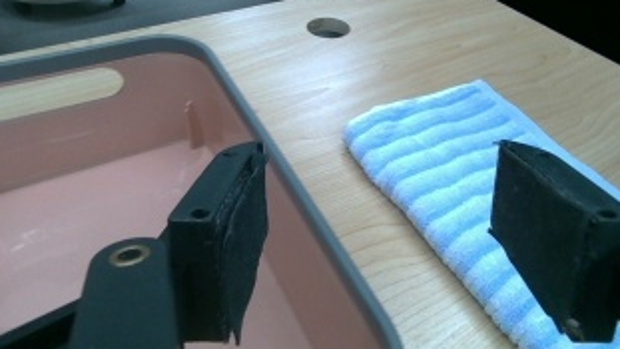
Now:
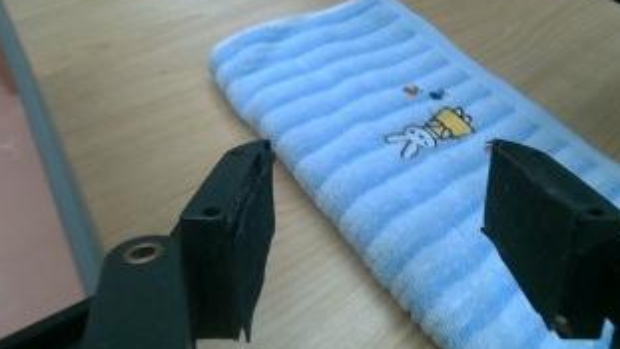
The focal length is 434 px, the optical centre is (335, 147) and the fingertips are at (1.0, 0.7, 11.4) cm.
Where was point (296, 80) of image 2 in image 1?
[418, 155]
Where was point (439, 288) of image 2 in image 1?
[523, 310]
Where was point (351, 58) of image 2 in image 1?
[460, 138]
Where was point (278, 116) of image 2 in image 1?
[408, 184]
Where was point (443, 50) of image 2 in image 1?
[534, 135]
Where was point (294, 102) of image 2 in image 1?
[420, 174]
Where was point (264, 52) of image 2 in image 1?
[390, 129]
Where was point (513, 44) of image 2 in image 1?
[592, 132]
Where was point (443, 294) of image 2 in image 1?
[526, 315]
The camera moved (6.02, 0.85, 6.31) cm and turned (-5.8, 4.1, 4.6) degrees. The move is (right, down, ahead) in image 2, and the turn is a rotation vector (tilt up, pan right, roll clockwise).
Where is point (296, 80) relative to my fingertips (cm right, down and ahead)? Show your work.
Same point in image 1: (418, 155)
Lens distortion: small
With the camera's turn undone = (418, 155) rotated by (5.8, -4.1, -4.6) degrees = (385, 106)
Parallax in x = 385 - 296 = 89 px
Pixels from centre = 385 - 335 = 50 px
Depth = (focal length · move right - pixels from centre · move ahead) / parallax = (434 · 6.02 - 50 · 6.31) / 89 = (2612.68 - 315.5) / 89 = 2297.18 / 89 = 25.8 cm
Right of the camera = (x - centre x) · depth / focal length = (296 - 335) · 25.8 / 434 = -2.3 cm
Down from the camera = (y - centre y) · depth / focal length = (80 - 147) · 25.8 / 434 = -4.0 cm
From the fingertips = (right, down, depth) - fingertips = (-2.3, -4.0, 25.8) - (1.0, 0.7, 11.4) = (-3.3, -4.7, 14.4) cm
Would the fingertips close on that exact spot? no
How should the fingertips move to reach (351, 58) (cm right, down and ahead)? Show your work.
Same point in image 1: (460, 138)
Lens distortion: small
With the camera's turn undone = (460, 138) rotated by (5.8, -4.1, -4.6) degrees = (425, 86)
Parallax in x = 425 - 351 = 74 px
Pixels from centre = 425 - 335 = 90 px
Depth = (focal length · move right - pixels from centre · move ahead) / parallax = (434 · 6.02 - 90 · 6.31) / 74 = (2612.68 - 567.9) / 74 = 2044.78 / 74 = 27.6 cm
Right of the camera = (x - centre x) · depth / focal length = (351 - 335) · 27.6 / 434 = 1.0 cm
Down from the camera = (y - centre y) · depth / focal length = (58 - 147) · 27.6 / 434 = -5.7 cm
From the fingertips = (right, down, depth) - fingertips = (1.0, -5.7, 27.6) - (1.0, 0.7, 11.4) = (0.0, -6.4, 16.2) cm
Would the fingertips close on that exact spot? no
